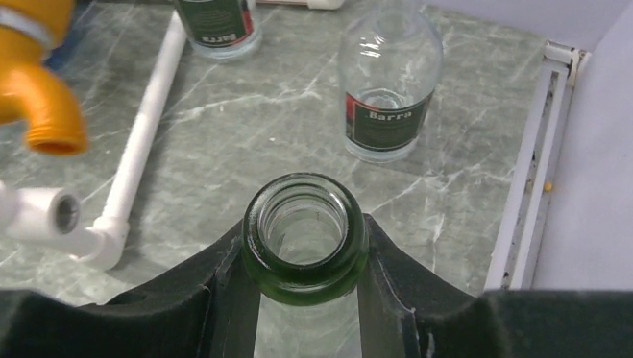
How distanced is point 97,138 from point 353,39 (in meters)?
0.331

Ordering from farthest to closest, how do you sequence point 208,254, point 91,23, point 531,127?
point 91,23 → point 531,127 → point 208,254

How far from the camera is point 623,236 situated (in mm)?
309

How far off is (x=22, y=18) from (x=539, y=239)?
0.472 meters

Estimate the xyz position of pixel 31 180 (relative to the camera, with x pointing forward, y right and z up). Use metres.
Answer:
(0.475, -0.323, -0.002)

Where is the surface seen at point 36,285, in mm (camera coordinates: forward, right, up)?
(426, -282, -107)

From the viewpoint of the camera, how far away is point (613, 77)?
0.430 meters

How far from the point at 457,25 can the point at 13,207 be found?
0.516 meters

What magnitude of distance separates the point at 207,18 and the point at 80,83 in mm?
202

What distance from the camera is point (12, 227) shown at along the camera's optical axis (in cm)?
28.2

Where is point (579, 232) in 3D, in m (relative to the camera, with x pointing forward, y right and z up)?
(0.380, 0.245, -0.050)

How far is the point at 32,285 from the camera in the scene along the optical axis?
0.426 meters

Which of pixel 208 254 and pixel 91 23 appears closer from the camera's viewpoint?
pixel 208 254

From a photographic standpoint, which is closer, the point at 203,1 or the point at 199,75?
the point at 203,1

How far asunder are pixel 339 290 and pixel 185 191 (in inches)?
15.01

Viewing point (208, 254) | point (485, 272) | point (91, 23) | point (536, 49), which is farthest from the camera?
point (91, 23)

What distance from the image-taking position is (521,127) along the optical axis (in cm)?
47.3

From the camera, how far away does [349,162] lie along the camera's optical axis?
466mm

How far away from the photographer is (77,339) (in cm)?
4.5

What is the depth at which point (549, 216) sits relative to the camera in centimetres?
46.1

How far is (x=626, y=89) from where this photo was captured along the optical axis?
1.277 ft

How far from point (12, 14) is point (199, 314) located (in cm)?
15.4

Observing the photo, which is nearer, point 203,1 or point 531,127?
point 203,1
